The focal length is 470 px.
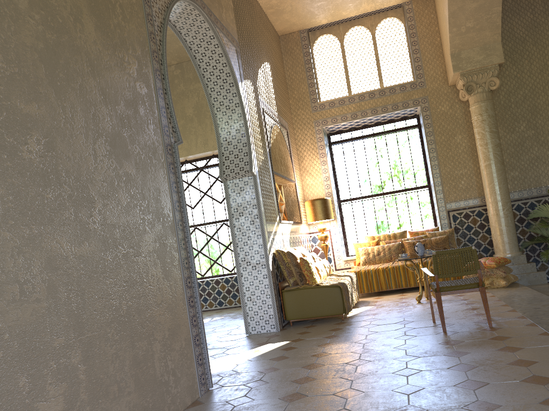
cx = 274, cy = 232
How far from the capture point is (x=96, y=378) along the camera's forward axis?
12.7 feet

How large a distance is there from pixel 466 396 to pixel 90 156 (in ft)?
13.3

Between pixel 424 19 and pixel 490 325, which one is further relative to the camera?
pixel 424 19

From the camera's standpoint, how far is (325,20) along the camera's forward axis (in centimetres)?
1383

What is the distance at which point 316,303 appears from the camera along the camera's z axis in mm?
9419

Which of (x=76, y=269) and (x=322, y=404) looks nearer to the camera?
(x=76, y=269)

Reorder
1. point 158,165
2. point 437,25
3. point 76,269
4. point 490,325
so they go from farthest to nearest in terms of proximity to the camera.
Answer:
point 437,25
point 490,325
point 158,165
point 76,269

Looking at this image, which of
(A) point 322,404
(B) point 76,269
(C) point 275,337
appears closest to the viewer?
(B) point 76,269

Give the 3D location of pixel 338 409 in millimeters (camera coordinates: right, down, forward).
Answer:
(607, 1687, 4500)

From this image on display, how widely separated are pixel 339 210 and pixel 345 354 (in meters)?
8.59

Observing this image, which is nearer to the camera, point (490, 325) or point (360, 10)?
point (490, 325)

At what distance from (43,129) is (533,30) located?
13.2m

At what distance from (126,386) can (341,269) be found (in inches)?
401

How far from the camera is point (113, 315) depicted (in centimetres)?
424

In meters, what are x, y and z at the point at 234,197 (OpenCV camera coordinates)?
(-0.80, -0.68, 9.46)

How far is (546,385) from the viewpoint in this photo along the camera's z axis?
169 inches

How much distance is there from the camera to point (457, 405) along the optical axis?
4161 millimetres

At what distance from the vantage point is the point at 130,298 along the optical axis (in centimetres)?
454

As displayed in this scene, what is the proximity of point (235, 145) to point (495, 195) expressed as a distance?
6917 millimetres

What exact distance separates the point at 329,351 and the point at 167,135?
3782 millimetres

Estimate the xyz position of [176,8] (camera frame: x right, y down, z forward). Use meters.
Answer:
(-1.57, -3.58, 7.59)

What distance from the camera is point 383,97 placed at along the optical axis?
13.6 meters

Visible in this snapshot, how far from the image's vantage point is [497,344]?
593cm
